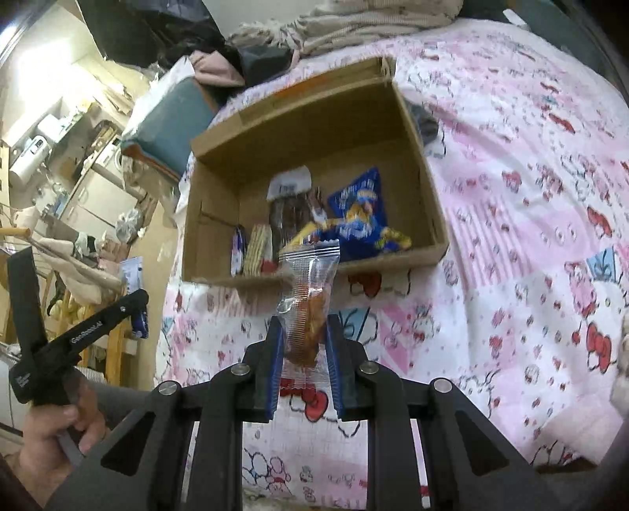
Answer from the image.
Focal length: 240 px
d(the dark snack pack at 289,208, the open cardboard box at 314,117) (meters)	0.120
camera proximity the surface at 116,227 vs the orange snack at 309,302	orange snack at 309,302
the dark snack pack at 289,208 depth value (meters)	0.306
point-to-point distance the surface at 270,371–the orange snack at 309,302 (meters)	0.042
